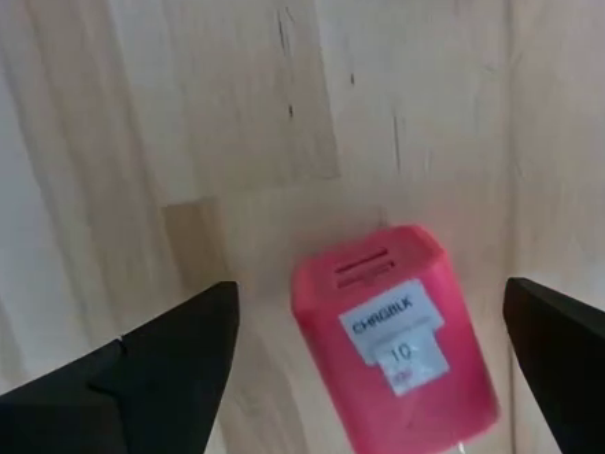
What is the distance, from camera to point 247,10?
98 millimetres

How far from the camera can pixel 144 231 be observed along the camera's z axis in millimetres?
110

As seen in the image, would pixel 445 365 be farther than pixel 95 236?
No

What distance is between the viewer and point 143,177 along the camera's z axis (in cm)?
10.7

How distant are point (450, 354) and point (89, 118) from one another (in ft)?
0.301

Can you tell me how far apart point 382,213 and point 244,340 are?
4.8 cm

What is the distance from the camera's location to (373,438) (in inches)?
3.39

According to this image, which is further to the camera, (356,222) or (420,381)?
(356,222)

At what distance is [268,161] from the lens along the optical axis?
0.106 meters

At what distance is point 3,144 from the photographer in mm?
105

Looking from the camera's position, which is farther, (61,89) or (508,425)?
(508,425)

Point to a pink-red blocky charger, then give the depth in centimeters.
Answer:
(393, 344), 8.1 centimeters

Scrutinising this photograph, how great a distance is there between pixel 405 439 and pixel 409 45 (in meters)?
0.084

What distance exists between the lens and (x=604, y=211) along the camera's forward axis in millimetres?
108

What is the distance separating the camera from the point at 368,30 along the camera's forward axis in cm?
9.9

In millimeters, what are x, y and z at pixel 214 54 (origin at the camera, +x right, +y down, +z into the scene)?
(-19, -38, 100)

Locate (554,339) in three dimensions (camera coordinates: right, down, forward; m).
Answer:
(0.049, 0.022, 0.082)

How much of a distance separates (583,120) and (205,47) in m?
0.090
